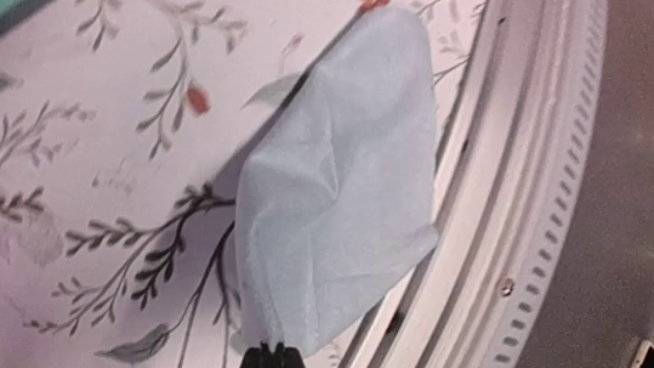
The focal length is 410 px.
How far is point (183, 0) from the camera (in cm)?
13.6
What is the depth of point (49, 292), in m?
0.121
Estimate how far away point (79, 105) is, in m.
0.125
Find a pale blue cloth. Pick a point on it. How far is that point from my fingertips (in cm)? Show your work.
Where the fingertips would meet: pixel (272, 363), depth ≈ 9.4 cm
Pale blue cloth: pixel (335, 199), depth ≈ 15.5 cm
Forward = object depth − fingertip depth = 15.5 − 9.4 = 6.1 cm
Right of the fingertips ≈ 2.4 cm
Down from the fingertips ≈ -3.5 cm
Distance = √(forward² + right² + down²) = √(6.1² + 2.4² + (-3.5)²) = 7.4 cm
